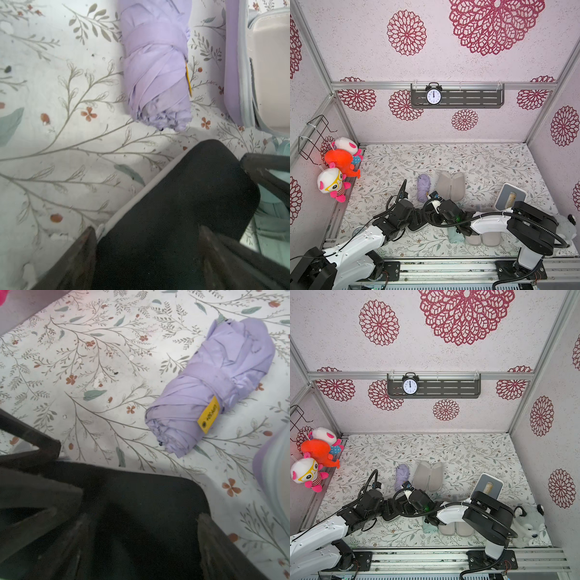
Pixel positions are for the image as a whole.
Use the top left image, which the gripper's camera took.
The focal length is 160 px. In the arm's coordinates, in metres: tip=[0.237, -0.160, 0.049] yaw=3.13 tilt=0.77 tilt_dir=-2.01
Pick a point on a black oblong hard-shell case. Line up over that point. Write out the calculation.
Black oblong hard-shell case: at (181, 190)
Spot straight below the gripper: (136, 223)
Gap right in the image ≈ 0.039 m
Gap up in the image ≈ 0.021 m
Image right, in the arm's axes = (cos(yaw), sin(yaw)) = (cos(3.13), sin(3.13)) = (-1.000, 0.012)
Image up, in the arm's axes = (-sin(yaw), cos(yaw)) = (-0.012, -1.000)
Move = gap right × image right + gap up × image up = 0.039 × (-1.000, 0.012) + 0.021 × (-0.012, -1.000) = (-0.039, -0.021) m
Goal = tip + move = (0.237, -0.160) + (-0.039, -0.021) = (0.198, -0.181) m
Length of the move = √((-0.039)² + (-0.021)²) = 0.044 m
Lined up to begin with (within 0.02 m)? 0.044 ≥ 0.02, so no
